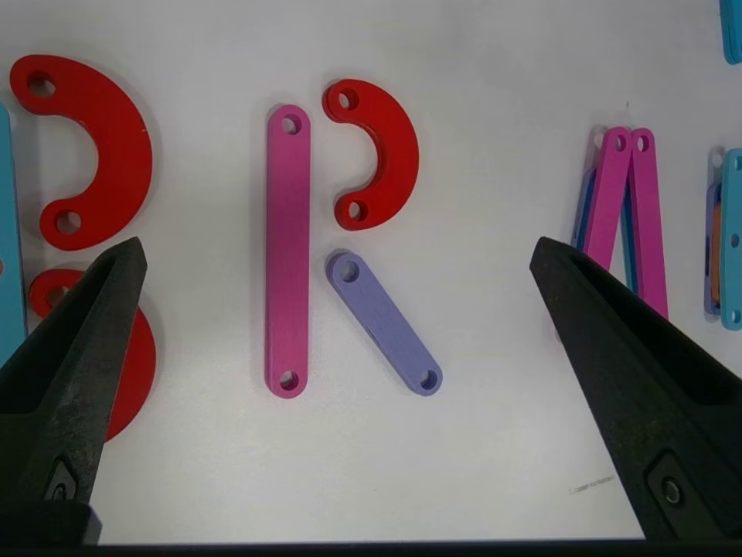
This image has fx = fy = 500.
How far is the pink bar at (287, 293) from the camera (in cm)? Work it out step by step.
True size ≈ 13.0 cm
Edges: (286, 398), (289, 105)
Size in the image = √((289 - 286)² + (398 - 105)²) = 293 px
Depth = focal length × true size / size in the image = 500 × 13.0 / 293 = 22.2 cm
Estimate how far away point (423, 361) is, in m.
0.249
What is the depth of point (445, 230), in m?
0.258
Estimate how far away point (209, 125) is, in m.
0.213
